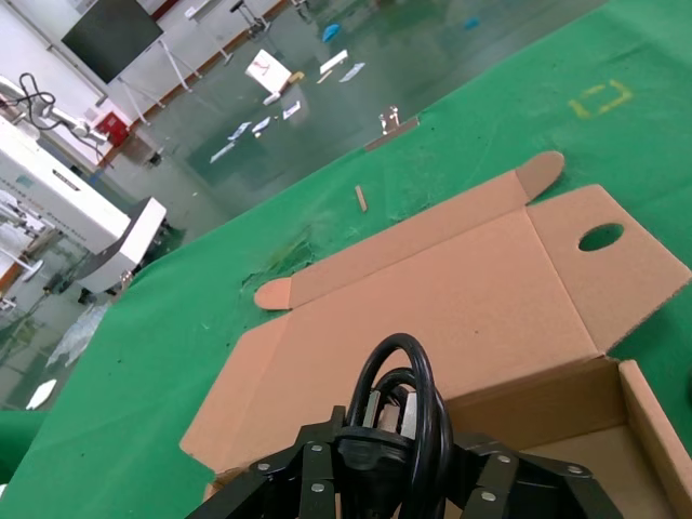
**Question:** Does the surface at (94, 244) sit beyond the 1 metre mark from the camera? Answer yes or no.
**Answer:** yes

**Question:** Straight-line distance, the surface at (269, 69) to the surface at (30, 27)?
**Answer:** about 5.06 metres

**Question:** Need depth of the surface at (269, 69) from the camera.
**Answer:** about 3.65 metres

